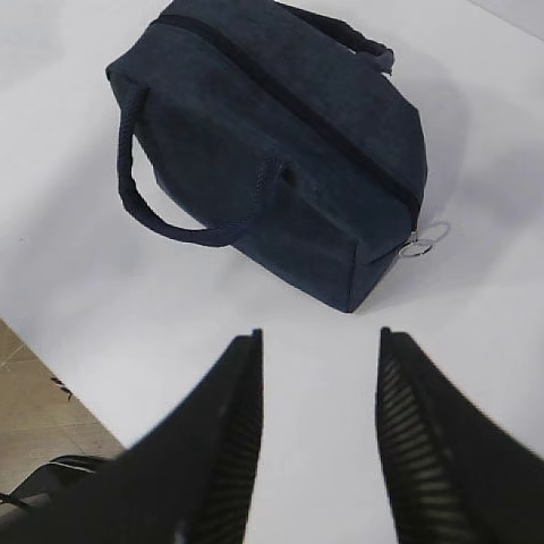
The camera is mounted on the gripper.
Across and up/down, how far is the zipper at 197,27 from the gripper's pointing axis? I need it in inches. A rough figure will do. Left by 3in and up by 2in.
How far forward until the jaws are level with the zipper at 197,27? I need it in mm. 302mm.
